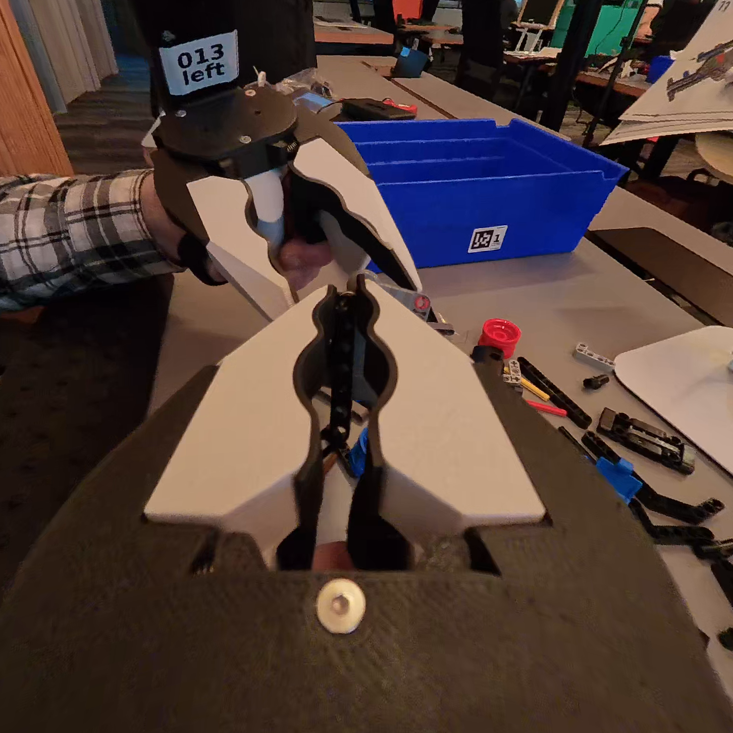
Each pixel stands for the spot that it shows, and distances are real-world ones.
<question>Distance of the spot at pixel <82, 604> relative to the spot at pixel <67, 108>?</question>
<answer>483.5 cm</answer>
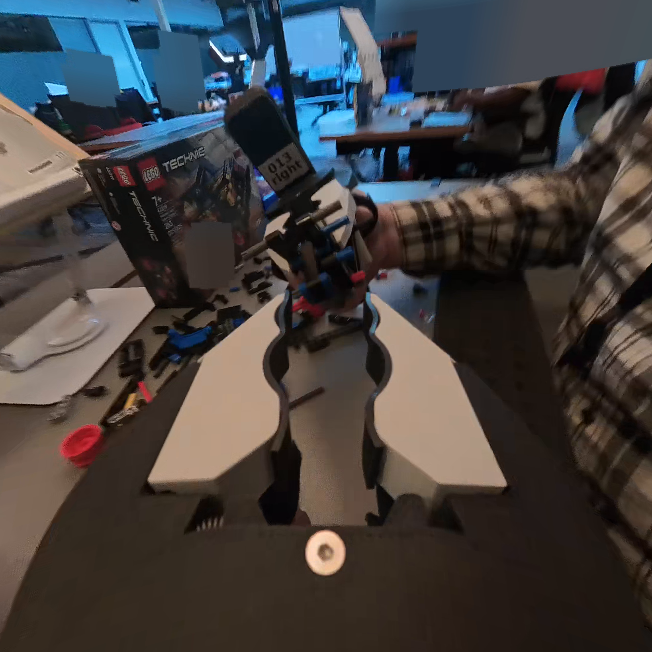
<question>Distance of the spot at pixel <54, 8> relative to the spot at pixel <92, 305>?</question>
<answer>745.3 cm</answer>
